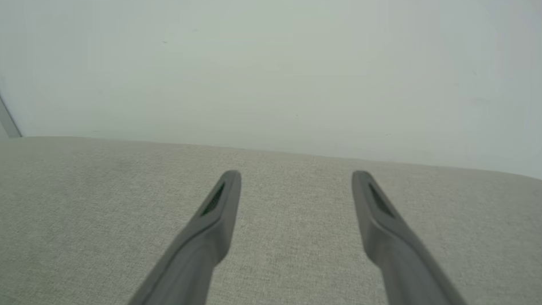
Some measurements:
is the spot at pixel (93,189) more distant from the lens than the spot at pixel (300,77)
No

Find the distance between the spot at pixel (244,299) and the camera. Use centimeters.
Approximately 24.1 centimetres

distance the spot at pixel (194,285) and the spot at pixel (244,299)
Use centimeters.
Approximately 19.6 centimetres

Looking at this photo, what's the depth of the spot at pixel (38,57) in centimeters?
Approximately 71.0 centimetres

